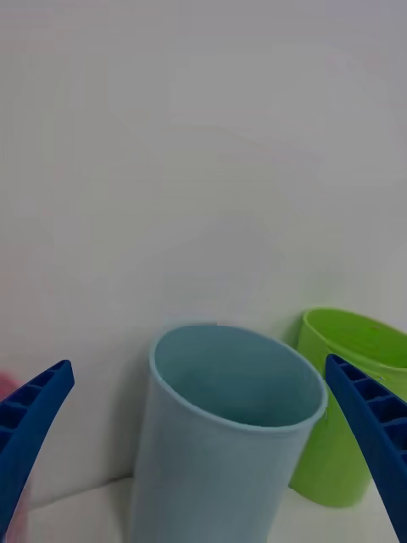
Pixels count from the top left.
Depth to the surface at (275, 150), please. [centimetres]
The camera is 36.6 cm from the surface at (275, 150).

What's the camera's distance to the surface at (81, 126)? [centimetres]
It's 26.4 cm away.

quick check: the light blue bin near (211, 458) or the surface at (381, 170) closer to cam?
The light blue bin near (211, 458).

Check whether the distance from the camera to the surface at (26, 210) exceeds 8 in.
Yes.

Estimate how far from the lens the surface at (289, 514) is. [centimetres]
I'd say 41.9 cm.

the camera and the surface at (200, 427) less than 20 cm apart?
No.

